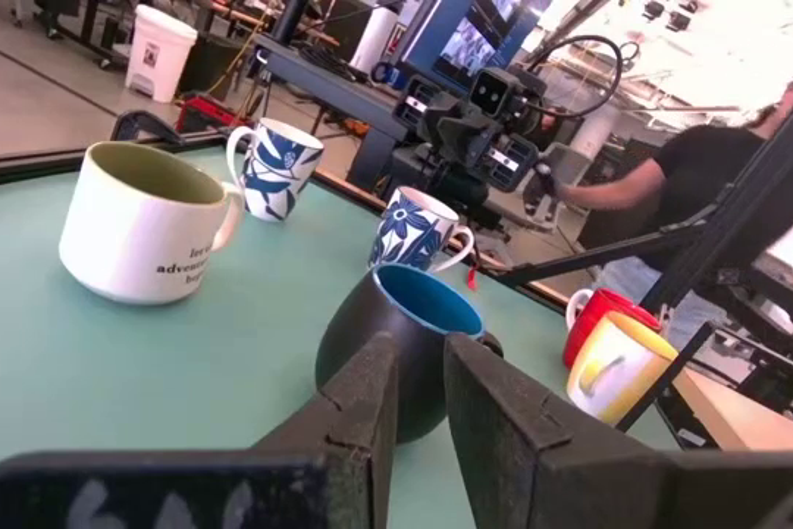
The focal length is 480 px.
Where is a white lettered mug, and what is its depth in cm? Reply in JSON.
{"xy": [154, 213], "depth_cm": 30.9}
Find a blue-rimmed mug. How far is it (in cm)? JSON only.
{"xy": [284, 152], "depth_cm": 55.1}
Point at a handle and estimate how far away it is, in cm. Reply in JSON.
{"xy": [460, 229], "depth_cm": 60.2}
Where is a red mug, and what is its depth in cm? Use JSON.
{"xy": [598, 301], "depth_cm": 60.5}
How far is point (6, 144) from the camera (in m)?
2.251
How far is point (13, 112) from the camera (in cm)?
258.0
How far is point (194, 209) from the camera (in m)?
0.323
